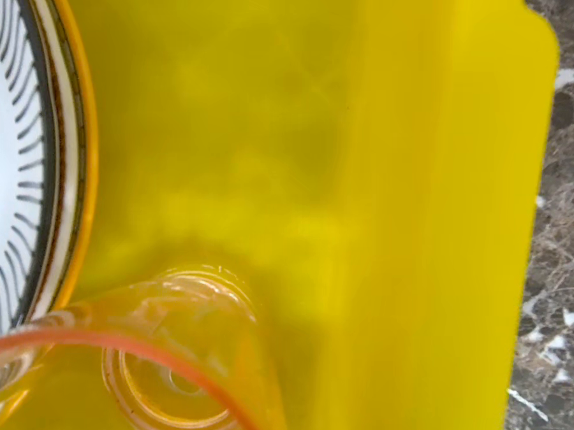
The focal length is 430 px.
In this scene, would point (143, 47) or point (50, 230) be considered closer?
point (50, 230)

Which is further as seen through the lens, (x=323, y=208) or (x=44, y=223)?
(x=323, y=208)

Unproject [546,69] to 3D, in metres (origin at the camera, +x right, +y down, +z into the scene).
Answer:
(0.046, -0.024, 0.076)

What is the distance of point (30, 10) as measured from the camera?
10.7 centimetres

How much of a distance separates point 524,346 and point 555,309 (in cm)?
1.9

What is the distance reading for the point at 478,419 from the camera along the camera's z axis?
3.07 inches

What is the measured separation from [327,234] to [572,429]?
130 mm

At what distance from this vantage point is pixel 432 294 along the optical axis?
7.7 centimetres

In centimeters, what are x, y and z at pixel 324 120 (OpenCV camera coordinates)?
(1.5, -3.4, 16.7)

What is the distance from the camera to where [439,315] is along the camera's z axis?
0.077 meters

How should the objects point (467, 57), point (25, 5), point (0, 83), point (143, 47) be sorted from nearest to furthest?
1. point (467, 57)
2. point (25, 5)
3. point (0, 83)
4. point (143, 47)

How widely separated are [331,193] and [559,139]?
94 mm

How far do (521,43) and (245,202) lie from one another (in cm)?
11.2

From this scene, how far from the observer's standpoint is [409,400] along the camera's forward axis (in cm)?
7.8

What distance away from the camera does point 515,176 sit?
0.076 metres

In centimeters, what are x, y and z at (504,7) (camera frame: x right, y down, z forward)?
(3.8, -3.3, 7.5)

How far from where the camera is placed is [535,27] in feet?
0.246

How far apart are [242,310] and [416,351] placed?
102 millimetres

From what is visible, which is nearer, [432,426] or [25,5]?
[432,426]

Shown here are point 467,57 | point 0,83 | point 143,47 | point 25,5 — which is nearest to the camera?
point 467,57

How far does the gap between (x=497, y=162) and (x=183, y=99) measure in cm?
12.4

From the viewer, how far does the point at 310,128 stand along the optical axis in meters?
0.168

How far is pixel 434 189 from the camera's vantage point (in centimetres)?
7.6
